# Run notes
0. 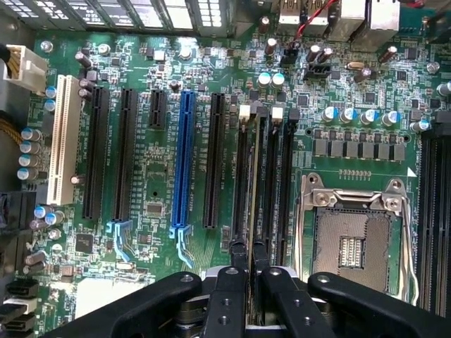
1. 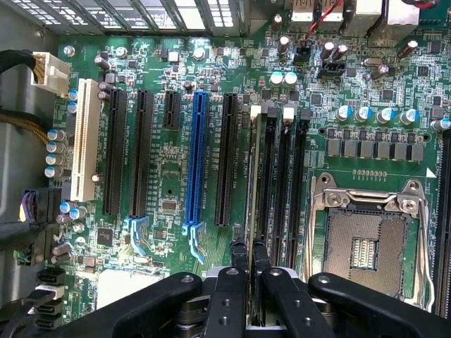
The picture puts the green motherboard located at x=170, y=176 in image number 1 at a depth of 200 mm.
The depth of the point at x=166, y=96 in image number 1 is 191 mm.
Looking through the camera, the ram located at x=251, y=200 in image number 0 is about 185 mm away.
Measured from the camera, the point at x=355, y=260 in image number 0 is 184 mm away.
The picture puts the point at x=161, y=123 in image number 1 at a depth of 201 mm.
